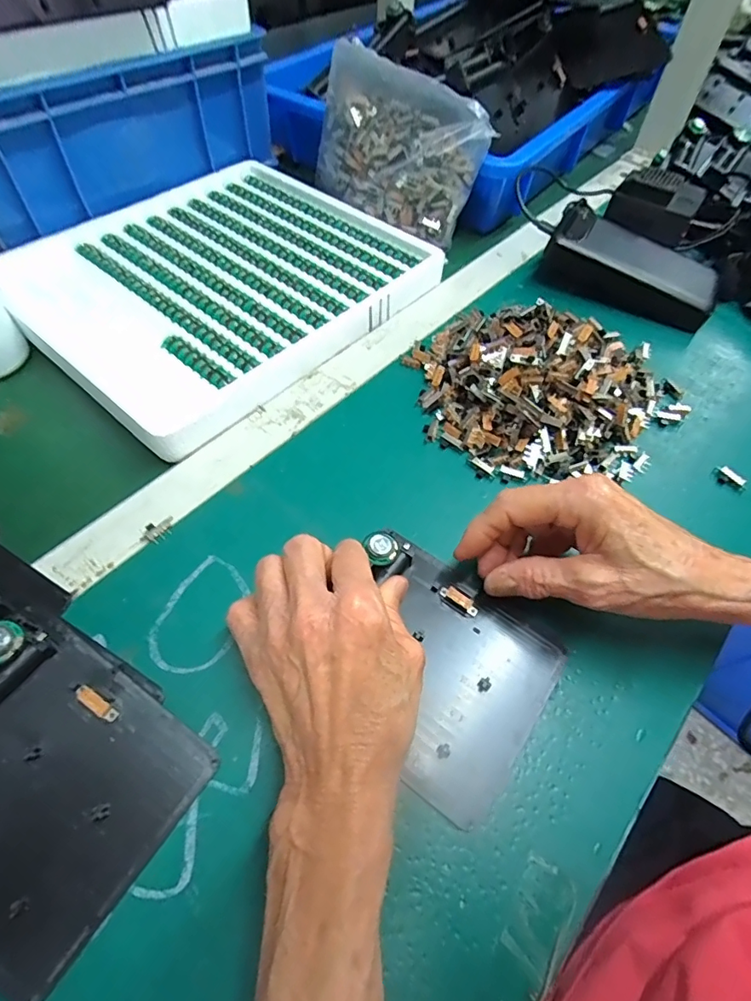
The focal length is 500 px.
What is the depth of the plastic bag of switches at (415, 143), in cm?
49.2
